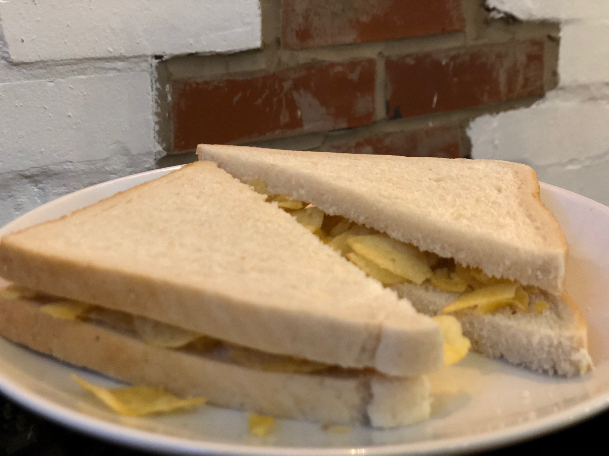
Query: What's the camera's distance to the white bread slice @ x=422, y=205? No need to be exact. Spell it out.
Result: Two hundred sixty-eight millimetres.
